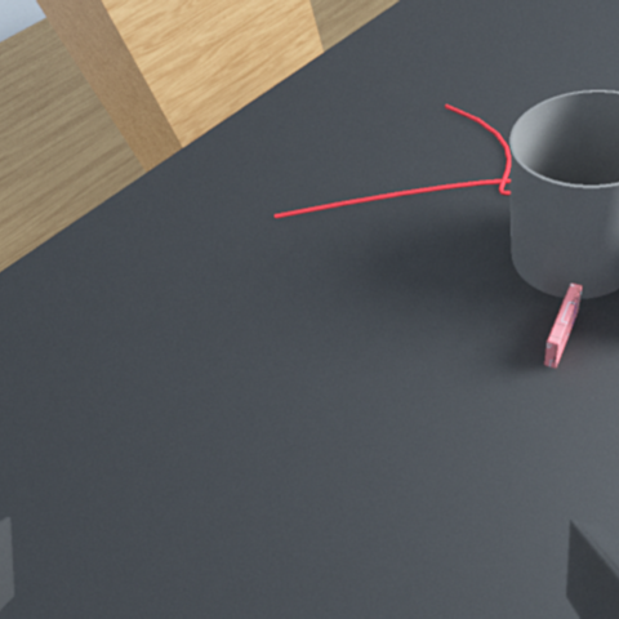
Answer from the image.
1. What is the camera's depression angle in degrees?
49
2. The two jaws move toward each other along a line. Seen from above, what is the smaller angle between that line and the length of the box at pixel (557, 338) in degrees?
61
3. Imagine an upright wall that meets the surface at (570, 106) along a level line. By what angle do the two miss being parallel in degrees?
0
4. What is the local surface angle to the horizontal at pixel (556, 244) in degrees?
89
